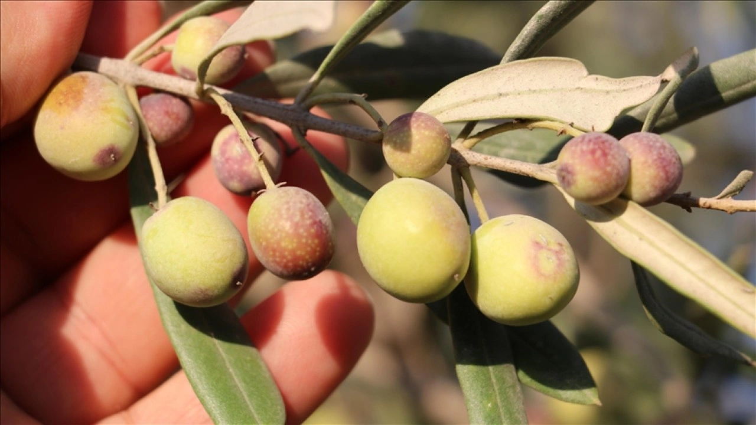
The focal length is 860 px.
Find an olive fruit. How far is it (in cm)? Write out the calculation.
Location: (414, 239)
Edge pixels: (388, 182), (439, 298)
Size in the image = √((439 − 388)² + (298 − 182)²) = 127 px
Physical size ≈ 1.8 cm
Depth = focal length × physical size ÷ size in the image = 860 × 1.8 ÷ 127 = 12.2 cm
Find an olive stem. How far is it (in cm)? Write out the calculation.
Location: (234, 98)
Edge pixels: (75, 59), (382, 137)
Size in the image = √((382 − 75)² + (137 − 59)²) = 317 px
Physical size ≈ 5.6 cm
Depth = focal length × physical size ÷ size in the image = 860 × 5.6 ÷ 317 = 15.2 cm
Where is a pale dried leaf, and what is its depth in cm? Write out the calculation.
Location: (540, 94)
Edge pixels: (420, 105), (656, 91)
Size in the image = √((656 − 420)² + (105 − 91)²) = 236 px
Physical size ≈ 3.6 cm
Depth = focal length × physical size ÷ size in the image = 860 × 3.6 ÷ 236 = 13.1 cm
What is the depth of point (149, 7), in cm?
20.5
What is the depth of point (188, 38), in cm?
16.1
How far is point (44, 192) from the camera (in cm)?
19.5
